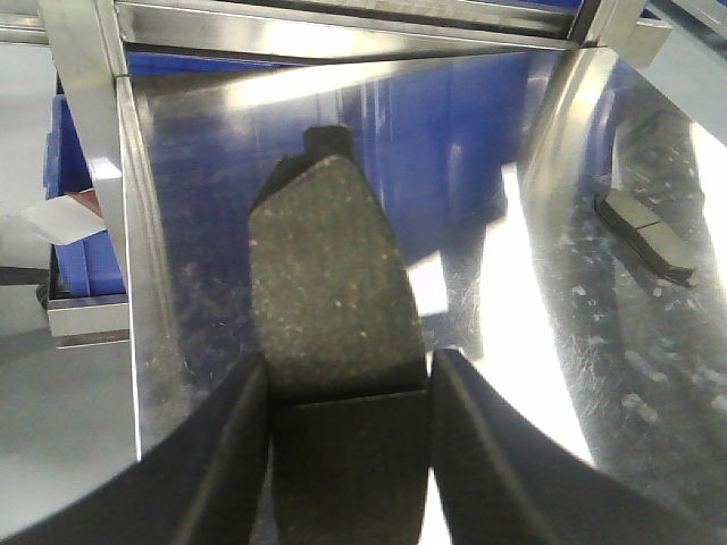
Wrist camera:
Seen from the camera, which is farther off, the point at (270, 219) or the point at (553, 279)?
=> The point at (553, 279).
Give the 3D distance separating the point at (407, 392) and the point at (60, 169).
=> 92.1 centimeters.
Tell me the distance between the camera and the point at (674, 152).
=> 60.4 centimeters.
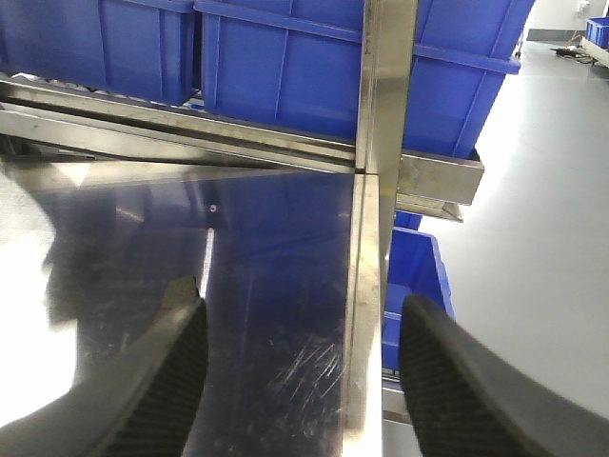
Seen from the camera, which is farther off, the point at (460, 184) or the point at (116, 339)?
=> The point at (460, 184).
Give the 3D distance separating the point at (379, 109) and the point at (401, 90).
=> 3.8 centimeters.
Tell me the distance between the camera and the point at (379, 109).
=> 64.8 centimeters.
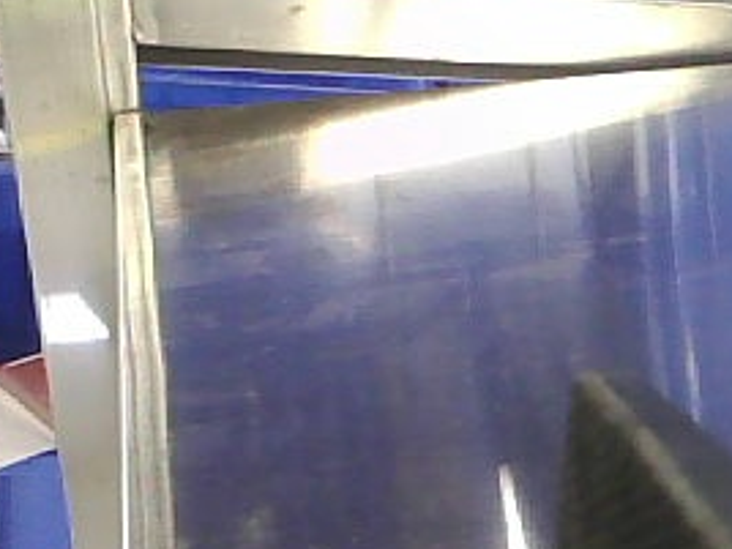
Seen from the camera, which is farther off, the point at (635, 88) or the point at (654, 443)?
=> The point at (635, 88).
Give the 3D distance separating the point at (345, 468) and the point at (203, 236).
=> 15.1 centimeters.
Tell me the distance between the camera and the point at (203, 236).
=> 56.5 centimeters.
